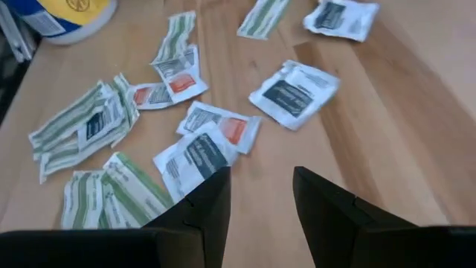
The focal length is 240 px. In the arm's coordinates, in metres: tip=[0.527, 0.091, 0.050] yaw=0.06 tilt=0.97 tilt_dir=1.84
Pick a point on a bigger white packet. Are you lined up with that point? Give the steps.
Bigger white packet: at (204, 152)
Going straight down, the gripper lands at: (281, 206)
Offset right in the image ≈ -0.053 m
Offset up in the image ≈ 0.042 m
Image right, in the arm's axes = (cos(yaw), sin(yaw)) = (cos(0.06), sin(0.06)) = (0.998, 0.060)
Image up, in the arm's axes = (-sin(yaw), cos(yaw)) = (-0.060, 0.998)
Move = offset right * image right + offset up * image up = -0.053 * (0.998, 0.060) + 0.042 * (-0.060, 0.998) = (-0.055, 0.039) m
Target = tip + move = (0.527, 0.091) + (-0.055, 0.039) = (0.472, 0.130) m
Length of the move = sqrt((-0.055)^2 + 0.039^2) = 0.067 m
Lined up (within 0.02 m)? 0.067 >= 0.02, so no
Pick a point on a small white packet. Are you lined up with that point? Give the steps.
Small white packet: at (293, 94)
Going straight down, the gripper lands at: (281, 206)
Offset right in the image ≈ 0.018 m
Offset up in the image ≈ 0.084 m
Image right, in the arm's axes = (cos(yaw), sin(yaw)) = (cos(0.06), sin(0.06)) = (0.998, 0.060)
Image up, in the arm's axes = (-sin(yaw), cos(yaw)) = (-0.060, 0.998)
Move = offset right * image right + offset up * image up = 0.018 * (0.998, 0.060) + 0.084 * (-0.060, 0.998) = (0.013, 0.085) m
Target = tip + move = (0.527, 0.091) + (0.013, 0.085) = (0.540, 0.176) m
Length of the move = sqrt(0.013^2 + 0.085^2) = 0.086 m
Lined up (within 0.02 m)? 0.086 >= 0.02, so no
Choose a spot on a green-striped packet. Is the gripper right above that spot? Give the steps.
Green-striped packet: at (263, 17)
Going straight down, the gripper lands at: (281, 206)
Offset right in the image ≈ 0.000 m
Offset up in the image ≈ 0.186 m
Image right, in the arm's axes = (cos(yaw), sin(yaw)) = (cos(0.06), sin(0.06)) = (0.998, 0.060)
Image up, in the arm's axes = (-sin(yaw), cos(yaw)) = (-0.060, 0.998)
Move = offset right * image right + offset up * image up = 0.000 * (0.998, 0.060) + 0.186 * (-0.060, 0.998) = (-0.011, 0.186) m
Target = tip + move = (0.527, 0.091) + (-0.011, 0.186) = (0.516, 0.277) m
Length of the move = sqrt((-0.011)^2 + 0.186^2) = 0.186 m
Lined up (within 0.02 m)? 0.186 >= 0.02, so no
